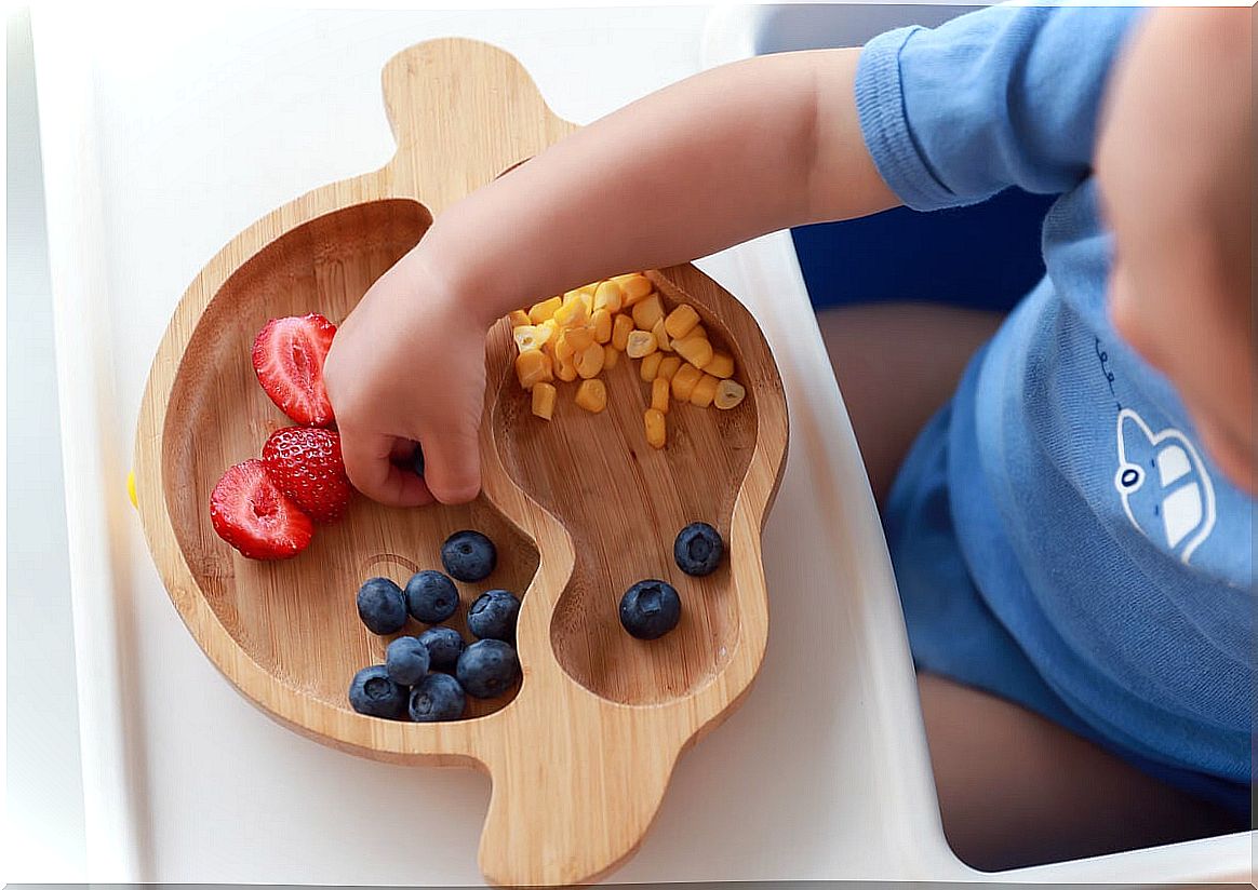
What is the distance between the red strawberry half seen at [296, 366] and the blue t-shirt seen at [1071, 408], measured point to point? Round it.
0.22m
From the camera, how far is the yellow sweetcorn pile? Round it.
0.54m
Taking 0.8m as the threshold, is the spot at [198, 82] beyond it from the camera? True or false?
false
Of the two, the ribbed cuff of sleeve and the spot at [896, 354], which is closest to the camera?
the ribbed cuff of sleeve
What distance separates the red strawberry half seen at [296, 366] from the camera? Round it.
0.53m
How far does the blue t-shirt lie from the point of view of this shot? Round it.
0.55m
